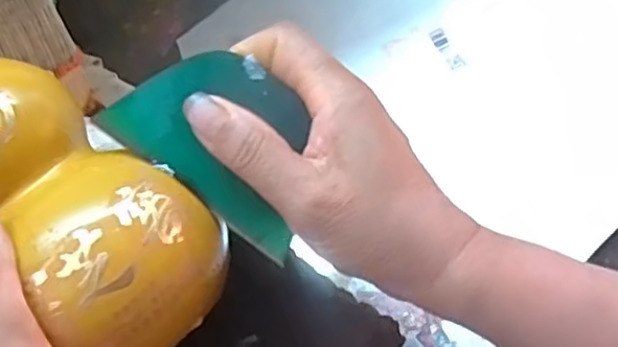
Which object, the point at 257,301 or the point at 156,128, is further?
the point at 257,301

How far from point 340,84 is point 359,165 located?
0.117 feet

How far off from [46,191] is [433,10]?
0.963 ft

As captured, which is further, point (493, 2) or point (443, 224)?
point (493, 2)

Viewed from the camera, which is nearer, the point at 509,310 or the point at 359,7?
the point at 509,310

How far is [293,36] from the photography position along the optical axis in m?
0.28

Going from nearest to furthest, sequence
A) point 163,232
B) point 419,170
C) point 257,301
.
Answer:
point 163,232 → point 419,170 → point 257,301

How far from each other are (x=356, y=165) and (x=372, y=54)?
8.03 inches

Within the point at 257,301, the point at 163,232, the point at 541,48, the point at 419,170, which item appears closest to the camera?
the point at 163,232

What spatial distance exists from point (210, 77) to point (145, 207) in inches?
2.37

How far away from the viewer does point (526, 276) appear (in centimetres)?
25.1

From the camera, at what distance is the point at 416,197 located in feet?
0.85

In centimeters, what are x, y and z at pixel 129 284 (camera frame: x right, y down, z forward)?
(-6.2, 3.8, 23.3)

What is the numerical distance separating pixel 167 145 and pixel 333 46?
0.21m

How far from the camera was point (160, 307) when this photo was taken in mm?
241

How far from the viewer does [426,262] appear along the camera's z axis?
0.835 feet

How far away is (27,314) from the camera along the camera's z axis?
0.22 metres

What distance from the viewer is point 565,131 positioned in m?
0.40

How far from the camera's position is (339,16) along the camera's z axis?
455 mm

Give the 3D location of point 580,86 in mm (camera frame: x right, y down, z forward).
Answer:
(166, -53, 417)

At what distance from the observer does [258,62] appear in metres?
0.28

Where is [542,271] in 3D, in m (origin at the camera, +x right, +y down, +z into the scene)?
(0.087, 0.036, 0.253)
